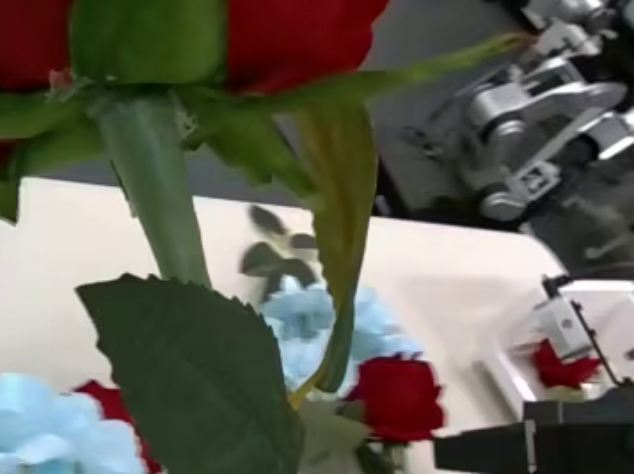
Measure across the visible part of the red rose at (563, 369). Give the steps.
True size ≈ 6.9 cm
Opposite edges: (531, 358), (589, 379)
Size in the image = sqrt((589 - 531)^2 + (379 - 358)^2) = 62 px
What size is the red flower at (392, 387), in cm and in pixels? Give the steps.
True size ≈ 6.3 cm
Opposite edges: (388, 358), (402, 442)
Size in the image = sqrt((402 - 388)^2 + (442 - 358)^2) = 85 px
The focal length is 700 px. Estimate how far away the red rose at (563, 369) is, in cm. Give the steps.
Distance from the camera = focal length * true size / size in the image = 700 * 6.9 / 62 = 77.9 cm
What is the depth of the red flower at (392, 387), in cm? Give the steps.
Distance from the camera = focal length * true size / size in the image = 700 * 6.3 / 85 = 51.9 cm
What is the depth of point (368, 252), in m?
0.816
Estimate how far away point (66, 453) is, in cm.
30.5
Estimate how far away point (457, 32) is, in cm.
473.7
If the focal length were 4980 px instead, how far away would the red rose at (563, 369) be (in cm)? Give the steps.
Distance from the camera = focal length * true size / size in the image = 4980 * 6.9 / 62 = 554.2 cm
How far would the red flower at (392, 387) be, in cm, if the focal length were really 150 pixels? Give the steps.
Distance from the camera = focal length * true size / size in the image = 150 * 6.3 / 85 = 11.1 cm
